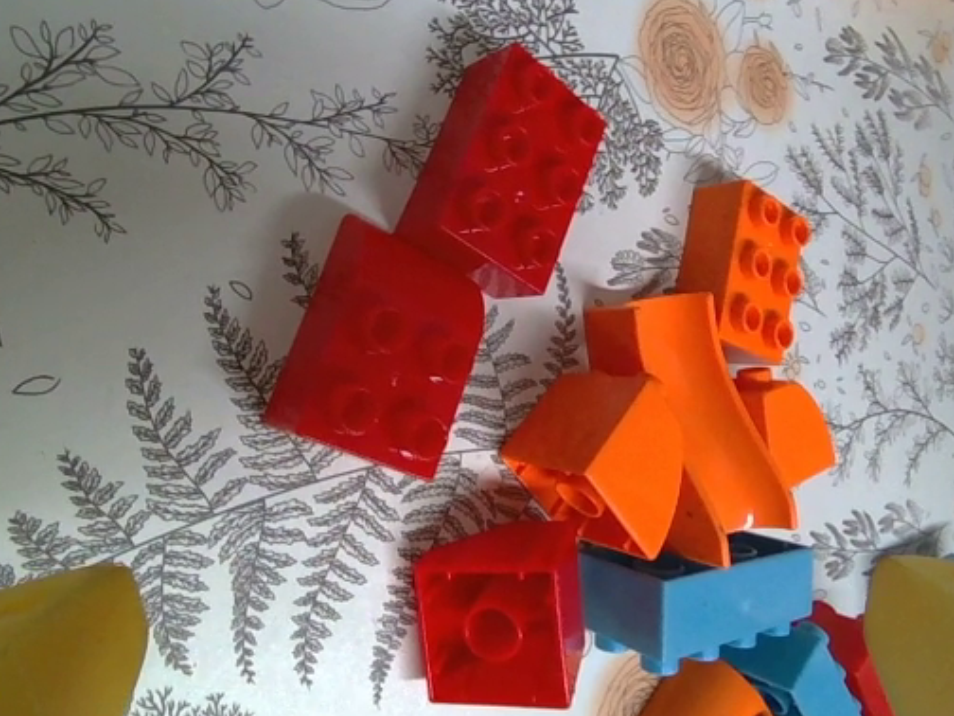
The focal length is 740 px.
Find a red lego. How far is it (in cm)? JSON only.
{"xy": [500, 182], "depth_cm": 16.0}
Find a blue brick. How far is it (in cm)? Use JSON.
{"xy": [669, 608], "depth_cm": 17.2}
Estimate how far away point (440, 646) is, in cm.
16.4
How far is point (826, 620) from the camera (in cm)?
24.0
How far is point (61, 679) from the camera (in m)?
0.078
